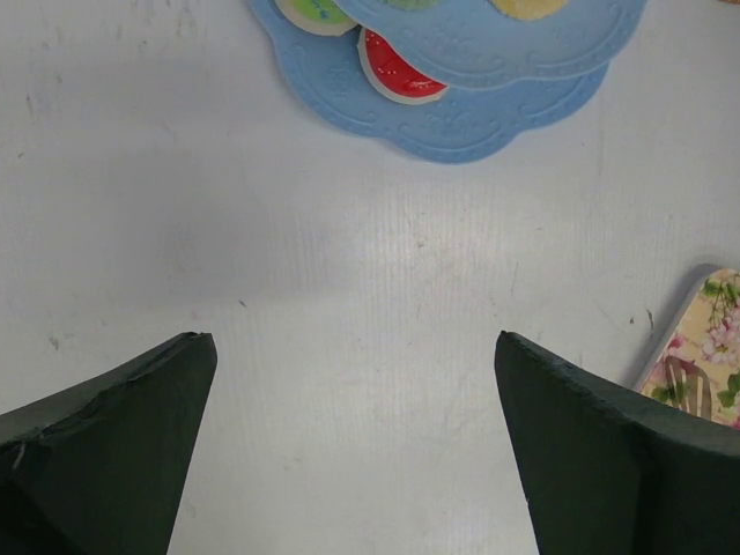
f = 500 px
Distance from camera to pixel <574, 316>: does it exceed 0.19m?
yes
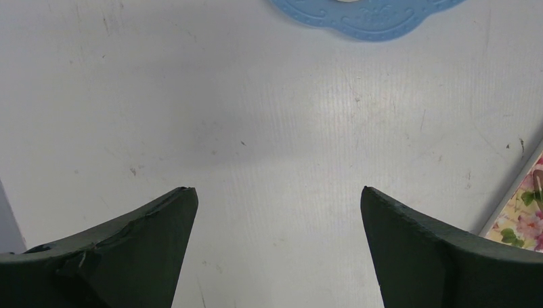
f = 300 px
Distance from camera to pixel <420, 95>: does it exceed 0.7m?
no
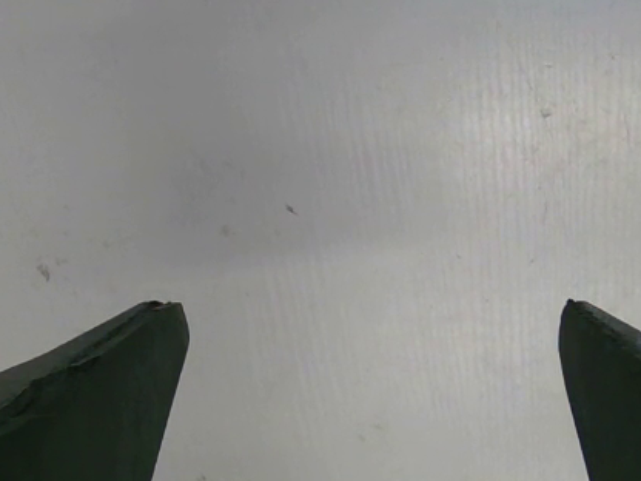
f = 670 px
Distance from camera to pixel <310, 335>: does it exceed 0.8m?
no
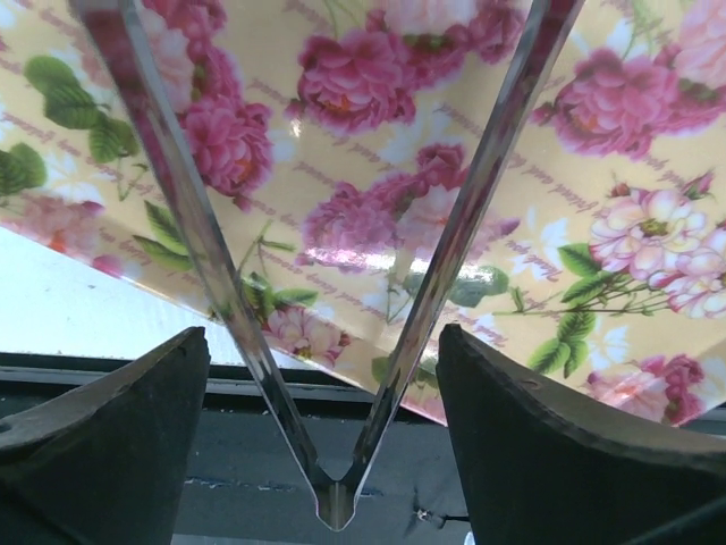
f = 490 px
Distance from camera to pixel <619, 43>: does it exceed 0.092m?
yes
